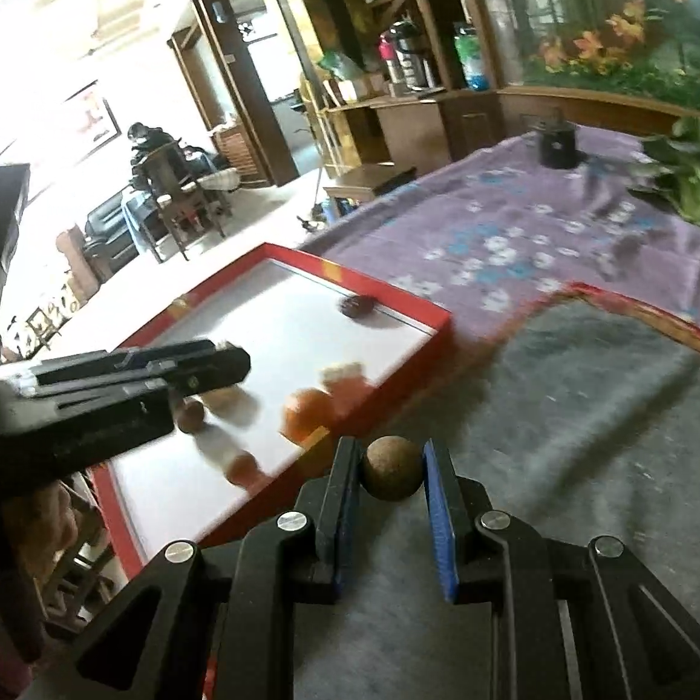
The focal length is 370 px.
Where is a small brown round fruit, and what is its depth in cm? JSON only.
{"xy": [391, 467], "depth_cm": 10.8}
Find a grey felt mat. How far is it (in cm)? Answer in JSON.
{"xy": [593, 410], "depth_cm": 18.4}
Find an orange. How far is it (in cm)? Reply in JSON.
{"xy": [310, 413], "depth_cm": 19.5}
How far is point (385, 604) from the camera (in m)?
0.146
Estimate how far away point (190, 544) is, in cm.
6.7
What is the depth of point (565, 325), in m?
0.227
